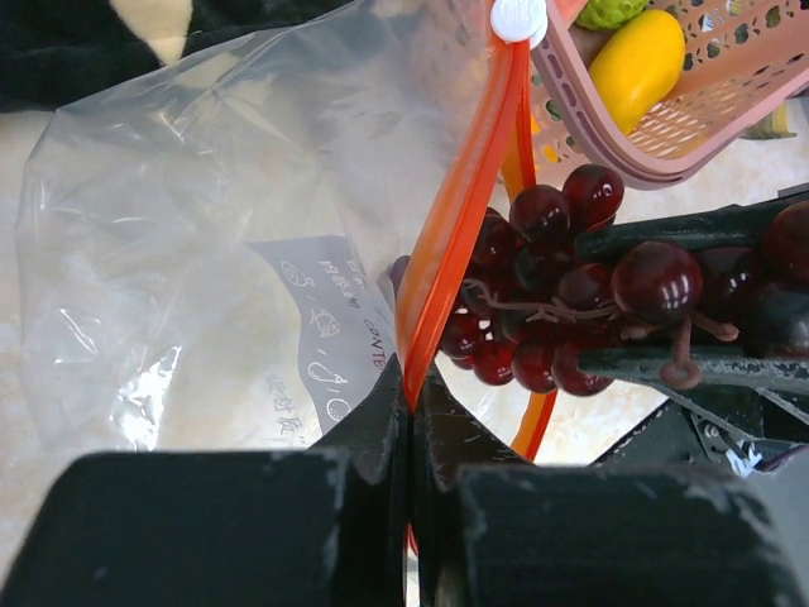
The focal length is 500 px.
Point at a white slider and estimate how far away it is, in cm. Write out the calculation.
Position in the image: (518, 19)
Endpoints: (491, 24), (546, 24)
Size in pixels = 546 - 491 = 55 px
Real size ≈ 1.4 cm
Distance from the camera = focal length * real size / size in pixels = 500 * 1.4 / 55 = 12.7 cm
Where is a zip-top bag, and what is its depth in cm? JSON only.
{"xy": [215, 240], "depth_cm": 32.9}
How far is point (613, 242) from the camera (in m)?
0.119
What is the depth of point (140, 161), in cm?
30.6
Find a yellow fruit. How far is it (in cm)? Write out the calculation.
Position in the image: (638, 70)
Endpoints: (610, 39), (668, 93)
Size in pixels = sqrt((668 - 610)^2 + (93 - 39)^2) = 79 px
Real size ≈ 6.8 cm
Distance from the camera = focal length * real size / size in pixels = 500 * 6.8 / 79 = 43.0 cm
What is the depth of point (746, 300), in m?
0.101
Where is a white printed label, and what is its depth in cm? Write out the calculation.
Position in the image: (322, 354)
Endpoints: (300, 333), (377, 304)
Size in pixels = sqrt((377 - 300)^2 + (333 - 304)^2) = 82 px
Real size ≈ 5.9 cm
Distance from the camera = focal length * real size / size in pixels = 500 * 5.9 / 82 = 36.0 cm
